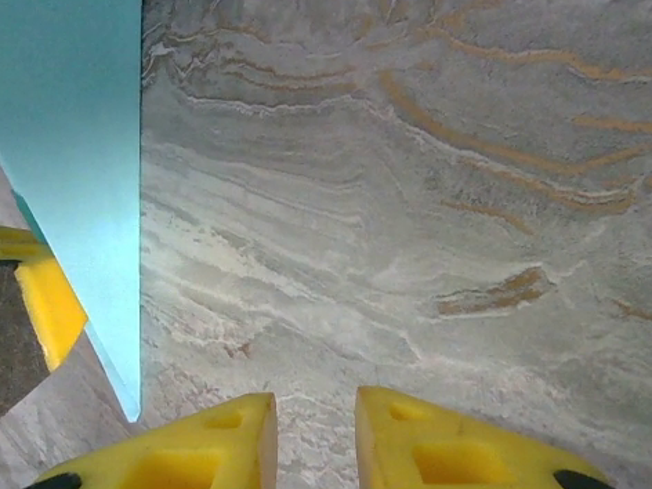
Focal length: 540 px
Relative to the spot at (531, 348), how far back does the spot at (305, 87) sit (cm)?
The gap is 2.0 cm.
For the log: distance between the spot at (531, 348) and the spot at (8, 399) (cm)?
Estimated: 14.0 cm.
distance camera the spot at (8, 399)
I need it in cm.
Close to 15.2 cm.
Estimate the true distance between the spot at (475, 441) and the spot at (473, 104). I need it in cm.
It's about 6.0 cm.
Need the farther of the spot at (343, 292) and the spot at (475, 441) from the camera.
It would be the spot at (343, 292).
